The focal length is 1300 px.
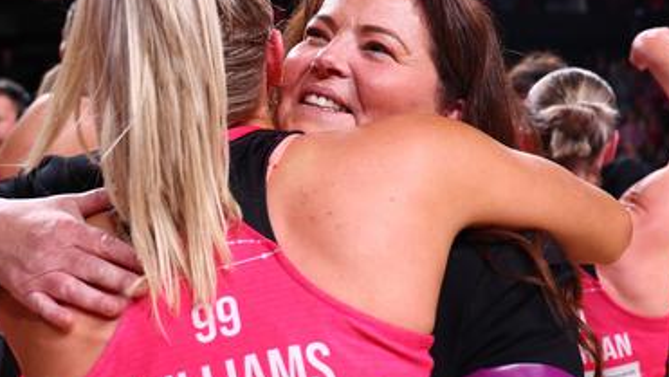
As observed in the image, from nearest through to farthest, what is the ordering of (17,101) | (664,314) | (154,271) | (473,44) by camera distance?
(154,271) → (473,44) → (664,314) → (17,101)

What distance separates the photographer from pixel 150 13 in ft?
4.17

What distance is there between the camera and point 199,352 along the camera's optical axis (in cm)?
126

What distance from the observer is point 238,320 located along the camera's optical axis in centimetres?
126

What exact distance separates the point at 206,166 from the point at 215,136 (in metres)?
0.04

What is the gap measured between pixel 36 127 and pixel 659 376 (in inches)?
69.4

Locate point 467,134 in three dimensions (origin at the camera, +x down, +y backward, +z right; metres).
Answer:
(-0.06, -1.35, 0.14)

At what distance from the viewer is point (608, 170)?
332cm

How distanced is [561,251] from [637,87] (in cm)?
1362

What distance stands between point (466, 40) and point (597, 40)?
1309 centimetres

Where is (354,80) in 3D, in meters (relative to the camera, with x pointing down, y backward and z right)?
(-0.14, -1.68, 0.03)

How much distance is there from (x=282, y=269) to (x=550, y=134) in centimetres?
149

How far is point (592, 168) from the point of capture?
104 inches

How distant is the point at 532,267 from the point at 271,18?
0.40 metres

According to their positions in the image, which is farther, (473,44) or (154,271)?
(473,44)

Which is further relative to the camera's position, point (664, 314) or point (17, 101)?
point (17, 101)

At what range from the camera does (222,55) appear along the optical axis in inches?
51.7

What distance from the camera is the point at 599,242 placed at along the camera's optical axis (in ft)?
5.00

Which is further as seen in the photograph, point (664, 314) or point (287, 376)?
point (664, 314)

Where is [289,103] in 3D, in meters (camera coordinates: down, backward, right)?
(-0.12, -1.76, -0.06)

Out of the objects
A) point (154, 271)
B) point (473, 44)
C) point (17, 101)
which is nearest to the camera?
point (154, 271)

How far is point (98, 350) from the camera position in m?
1.28

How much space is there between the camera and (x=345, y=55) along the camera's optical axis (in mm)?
1683
